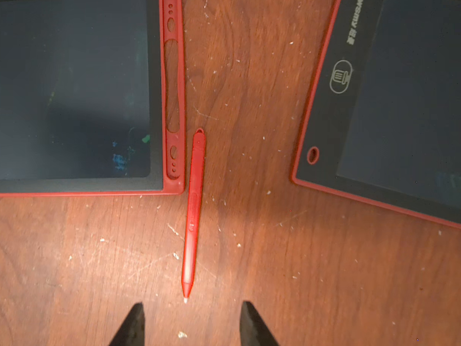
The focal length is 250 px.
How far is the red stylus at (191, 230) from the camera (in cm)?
17.0
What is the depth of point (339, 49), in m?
0.17
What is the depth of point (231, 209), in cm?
18.2
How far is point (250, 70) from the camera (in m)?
0.18
